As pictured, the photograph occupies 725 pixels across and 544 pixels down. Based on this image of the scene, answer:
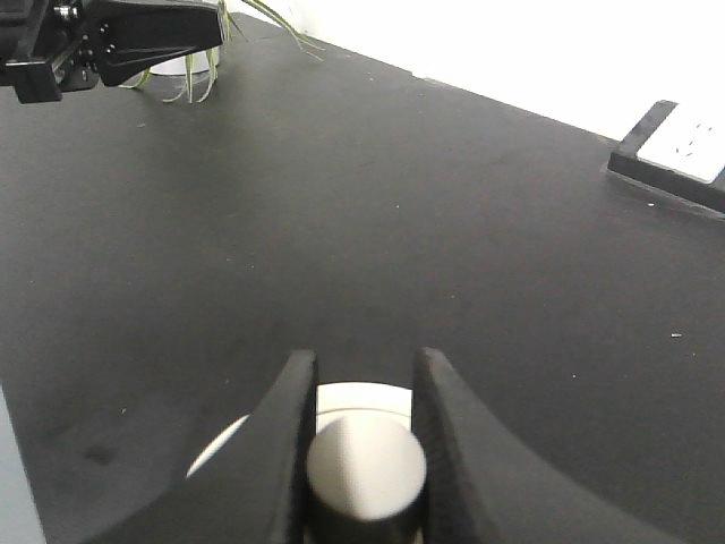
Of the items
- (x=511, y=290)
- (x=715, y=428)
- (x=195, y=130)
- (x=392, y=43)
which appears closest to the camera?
(x=715, y=428)

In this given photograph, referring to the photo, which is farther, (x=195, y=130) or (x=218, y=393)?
(x=195, y=130)

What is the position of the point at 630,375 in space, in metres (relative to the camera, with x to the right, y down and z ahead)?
(0.192, 0.086, 0.401)

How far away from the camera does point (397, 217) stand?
599 mm

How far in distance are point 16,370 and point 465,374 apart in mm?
338

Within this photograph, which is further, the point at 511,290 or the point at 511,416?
the point at 511,290

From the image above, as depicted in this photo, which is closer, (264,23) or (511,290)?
(511,290)

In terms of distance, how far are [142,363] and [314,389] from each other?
35.8cm

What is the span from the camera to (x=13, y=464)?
1.166 feet

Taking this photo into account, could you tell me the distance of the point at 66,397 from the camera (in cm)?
40.0

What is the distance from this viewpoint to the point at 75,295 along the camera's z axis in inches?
19.59

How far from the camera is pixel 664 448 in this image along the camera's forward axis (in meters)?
0.35

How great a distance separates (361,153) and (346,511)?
2.214ft

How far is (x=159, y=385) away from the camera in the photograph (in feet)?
1.33

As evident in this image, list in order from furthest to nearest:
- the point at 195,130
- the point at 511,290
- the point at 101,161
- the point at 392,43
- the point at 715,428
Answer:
the point at 392,43 > the point at 195,130 > the point at 101,161 > the point at 511,290 > the point at 715,428

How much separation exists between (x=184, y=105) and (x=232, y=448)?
0.90 m

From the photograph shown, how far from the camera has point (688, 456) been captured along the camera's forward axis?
345 mm

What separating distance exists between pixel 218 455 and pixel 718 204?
64.4 centimetres

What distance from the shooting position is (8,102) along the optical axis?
0.94m

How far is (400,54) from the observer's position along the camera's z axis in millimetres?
1052

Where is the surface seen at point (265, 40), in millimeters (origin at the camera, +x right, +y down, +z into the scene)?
(-214, -476, 1231)

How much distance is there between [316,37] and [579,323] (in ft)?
3.33

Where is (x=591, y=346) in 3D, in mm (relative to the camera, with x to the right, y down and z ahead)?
(176, 70, 427)
